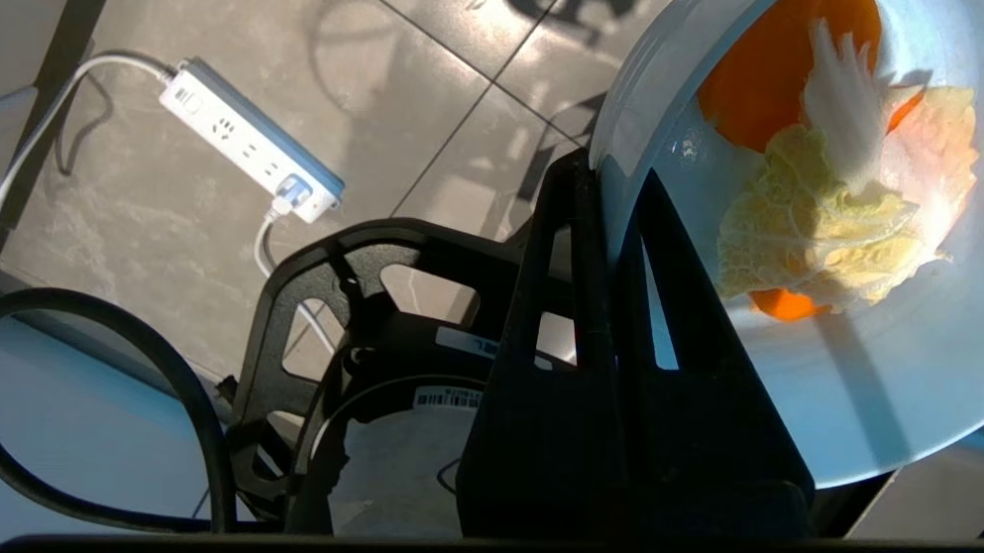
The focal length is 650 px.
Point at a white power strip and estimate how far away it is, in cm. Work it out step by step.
Location: (201, 98)
Opposite edges: (174, 76), (333, 207)
Size in pixels = sqrt((333 - 174)**2 + (207 - 76)**2) = 206 px
Real size ~ 21.0 cm
Distance from the camera = focal length * real size / size in pixels = 650 * 21.0 / 206 = 66.3 cm
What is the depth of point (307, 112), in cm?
71.1
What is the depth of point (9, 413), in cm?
73.8
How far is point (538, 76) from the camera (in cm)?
68.6
